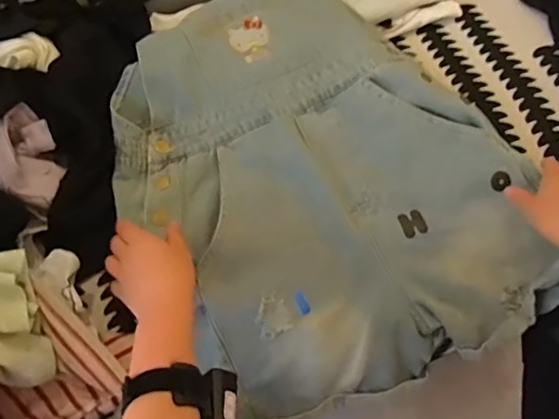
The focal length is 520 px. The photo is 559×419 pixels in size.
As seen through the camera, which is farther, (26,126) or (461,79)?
(461,79)

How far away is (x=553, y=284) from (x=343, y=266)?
223 millimetres

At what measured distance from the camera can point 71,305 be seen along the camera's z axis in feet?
1.771

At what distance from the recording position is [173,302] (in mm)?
465

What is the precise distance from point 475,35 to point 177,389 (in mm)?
595

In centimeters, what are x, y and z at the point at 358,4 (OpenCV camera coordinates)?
(11.2, -28.8, 70.9)

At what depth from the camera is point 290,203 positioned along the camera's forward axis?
581 millimetres

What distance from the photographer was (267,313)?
22.07 inches

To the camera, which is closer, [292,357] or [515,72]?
[292,357]

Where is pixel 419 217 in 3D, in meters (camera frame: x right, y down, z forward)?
(0.164, 0.010, 0.588)

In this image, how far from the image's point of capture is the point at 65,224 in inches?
23.61

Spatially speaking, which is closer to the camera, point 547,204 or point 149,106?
point 547,204

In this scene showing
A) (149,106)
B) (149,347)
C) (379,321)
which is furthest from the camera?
(149,106)

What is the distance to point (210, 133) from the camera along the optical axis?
0.628m

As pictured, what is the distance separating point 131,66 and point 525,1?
551 mm

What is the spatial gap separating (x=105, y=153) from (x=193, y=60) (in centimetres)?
15.4

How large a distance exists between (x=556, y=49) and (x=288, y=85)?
0.371 meters

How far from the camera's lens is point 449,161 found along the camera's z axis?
59.2cm

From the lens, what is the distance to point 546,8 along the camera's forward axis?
2.258 feet

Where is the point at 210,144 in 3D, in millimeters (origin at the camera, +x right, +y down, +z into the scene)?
(-82, -78, 628)

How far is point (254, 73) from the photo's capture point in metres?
0.636

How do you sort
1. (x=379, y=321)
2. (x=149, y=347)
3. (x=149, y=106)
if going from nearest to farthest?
1. (x=149, y=347)
2. (x=379, y=321)
3. (x=149, y=106)

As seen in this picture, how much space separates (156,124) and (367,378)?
0.390 m
